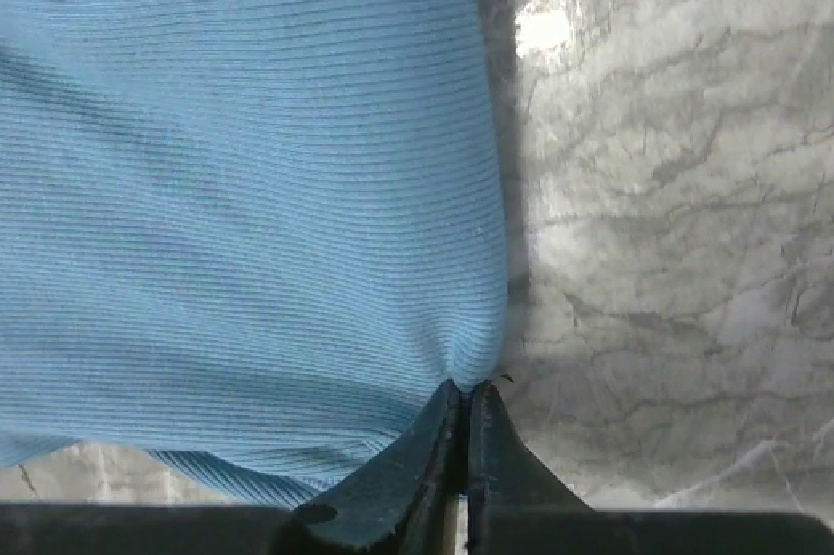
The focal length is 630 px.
Quick check: fingertips to the teal cloth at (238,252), along the approach axis, how far? Answer in a sentence. -> Ignoring sideways offset, the teal cloth is ahead of the fingertips along the gripper's axis by 1.0 inches.
Where does the teal cloth sit, left or right, with respect to the gripper? Answer in a sentence. -> Aligning the TCP with the teal cloth requires a shift to the left.
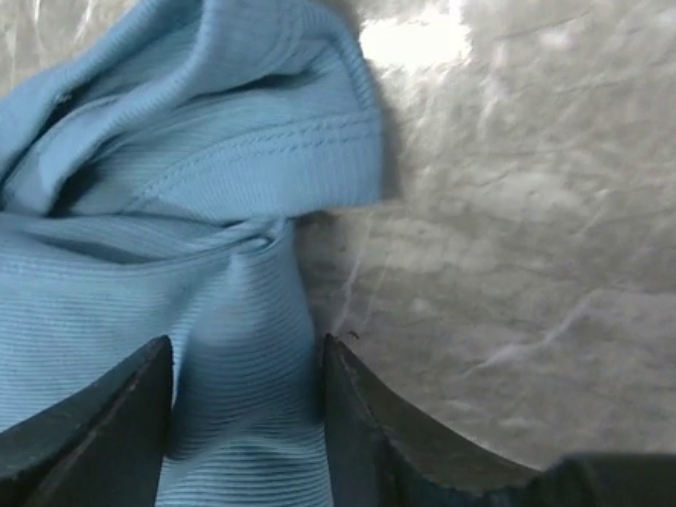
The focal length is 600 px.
Quick check: fingertips to the teal cloth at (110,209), along the approach axis, how far? Answer in a sentence. -> Ignoring sideways offset, the teal cloth is ahead of the fingertips along the gripper's axis by 1.3 inches.
Where does the teal cloth sit, left or right, with respect to the gripper? Answer in a sentence. -> Aligning the TCP with the teal cloth requires a shift to the left.
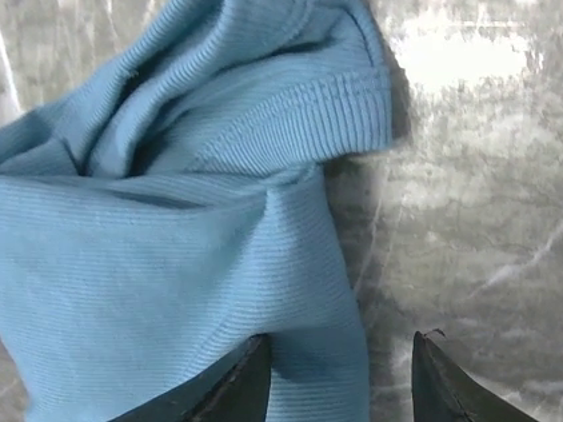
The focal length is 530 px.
Quick check: fingertips to the teal cloth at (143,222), along the approach axis, how far? Answer in a sentence. -> Ignoring sideways offset, the teal cloth is ahead of the fingertips along the gripper's axis by 1.0 inches.
Where does the teal cloth sit, left or right, with respect to the gripper? Answer in a sentence. -> Aligning the TCP with the teal cloth requires a shift to the left.
